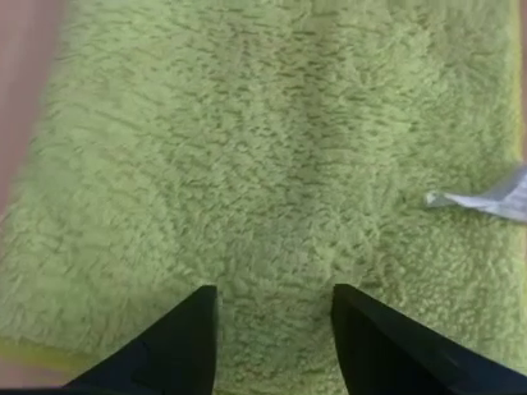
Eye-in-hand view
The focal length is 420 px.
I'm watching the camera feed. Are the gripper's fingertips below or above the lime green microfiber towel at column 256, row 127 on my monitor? below
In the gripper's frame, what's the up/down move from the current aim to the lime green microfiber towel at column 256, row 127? 4.2 centimeters up
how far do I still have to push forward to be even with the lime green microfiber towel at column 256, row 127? 2.7 centimeters
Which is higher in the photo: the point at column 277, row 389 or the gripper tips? the gripper tips
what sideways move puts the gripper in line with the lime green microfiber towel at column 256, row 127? 0.4 centimeters left
